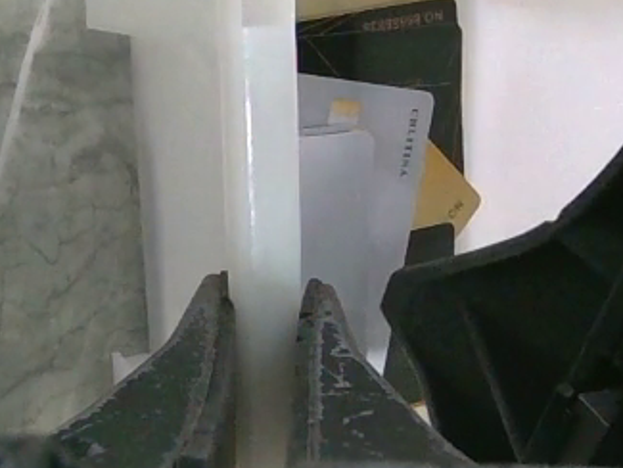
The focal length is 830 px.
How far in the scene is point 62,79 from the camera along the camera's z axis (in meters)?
0.192

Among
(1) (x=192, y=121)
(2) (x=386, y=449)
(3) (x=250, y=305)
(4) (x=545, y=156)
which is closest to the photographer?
(2) (x=386, y=449)

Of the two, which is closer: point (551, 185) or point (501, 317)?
point (501, 317)

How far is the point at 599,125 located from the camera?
0.207 meters

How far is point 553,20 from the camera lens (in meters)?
0.211

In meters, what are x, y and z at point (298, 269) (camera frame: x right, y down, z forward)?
(-0.002, 0.005, 0.126)

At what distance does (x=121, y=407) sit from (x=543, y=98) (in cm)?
16.3

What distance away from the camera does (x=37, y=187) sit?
0.187 metres

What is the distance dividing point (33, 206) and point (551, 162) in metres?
0.132

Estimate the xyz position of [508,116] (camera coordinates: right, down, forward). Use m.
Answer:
(0.055, -0.033, 0.227)

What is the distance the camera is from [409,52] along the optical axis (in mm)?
209

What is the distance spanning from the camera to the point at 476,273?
0.549 ft

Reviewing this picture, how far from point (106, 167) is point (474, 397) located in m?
0.102

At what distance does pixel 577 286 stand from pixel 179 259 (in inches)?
3.22

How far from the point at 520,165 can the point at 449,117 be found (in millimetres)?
25

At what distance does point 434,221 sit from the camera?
22.7 cm

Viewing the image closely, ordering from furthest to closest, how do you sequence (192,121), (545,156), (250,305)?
(545,156) > (192,121) > (250,305)

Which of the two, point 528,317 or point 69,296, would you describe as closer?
point 528,317

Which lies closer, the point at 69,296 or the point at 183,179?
the point at 183,179

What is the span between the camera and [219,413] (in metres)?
0.089

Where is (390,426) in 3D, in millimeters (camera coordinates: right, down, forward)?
(8, 19, 83)

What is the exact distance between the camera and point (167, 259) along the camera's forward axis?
18.6 cm
